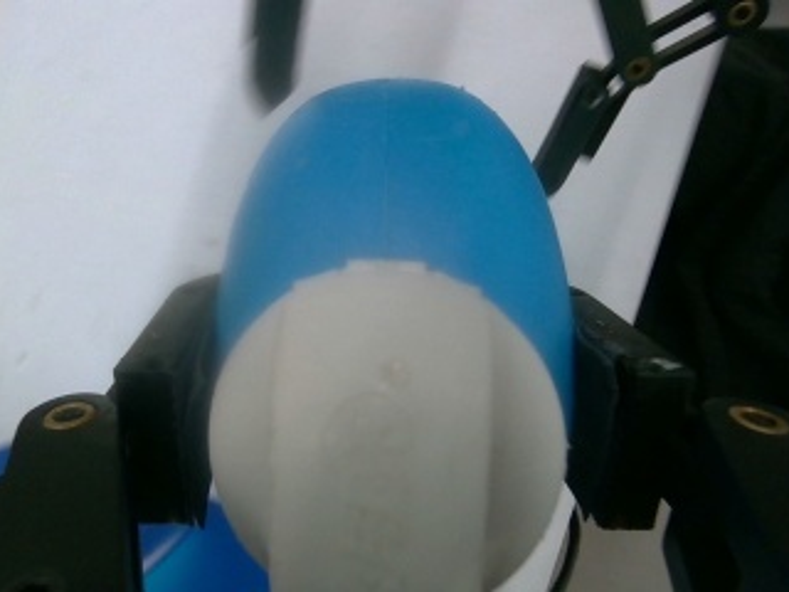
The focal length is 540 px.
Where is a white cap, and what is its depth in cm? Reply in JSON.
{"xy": [388, 445], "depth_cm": 5.9}
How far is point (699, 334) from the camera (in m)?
0.45
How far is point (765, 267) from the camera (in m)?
0.42
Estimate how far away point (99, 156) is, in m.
0.39
